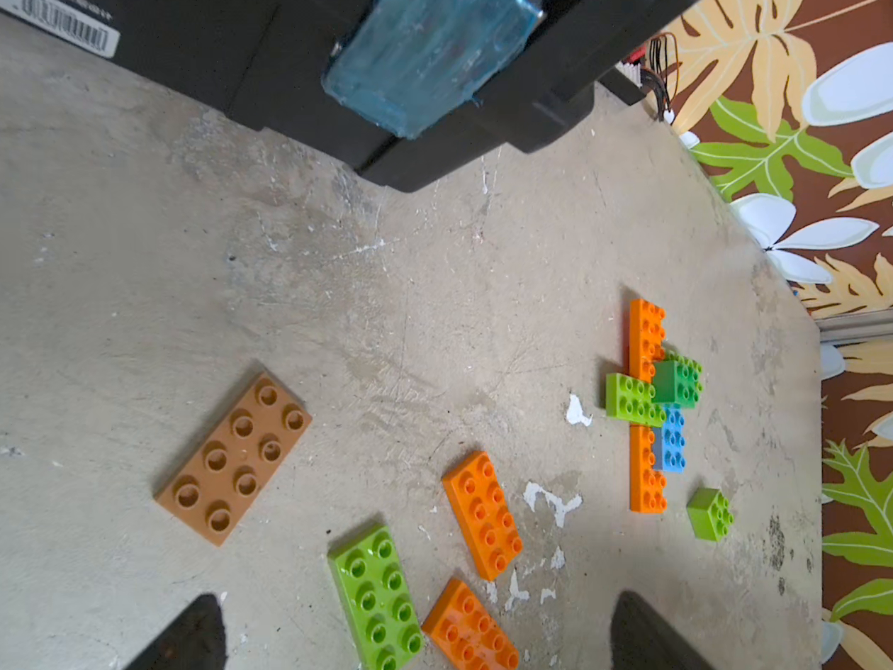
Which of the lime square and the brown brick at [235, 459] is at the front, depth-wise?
The brown brick
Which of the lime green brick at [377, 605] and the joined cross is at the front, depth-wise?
The lime green brick
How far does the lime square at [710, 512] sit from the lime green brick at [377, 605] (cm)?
33.9 cm
